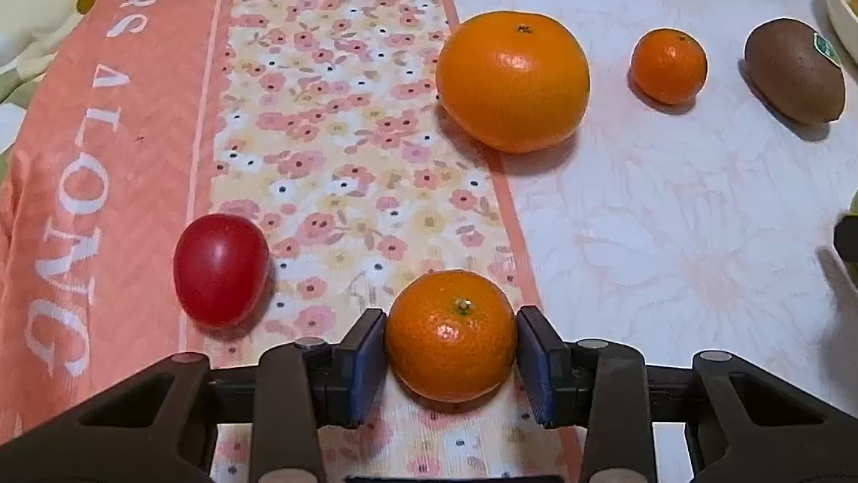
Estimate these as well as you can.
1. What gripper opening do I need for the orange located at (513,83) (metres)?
approx. 0.056 m
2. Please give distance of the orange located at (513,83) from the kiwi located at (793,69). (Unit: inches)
approx. 6.2 in
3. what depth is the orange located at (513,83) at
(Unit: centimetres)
approx. 18.8 cm
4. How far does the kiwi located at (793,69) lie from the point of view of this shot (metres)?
approx. 0.236 m
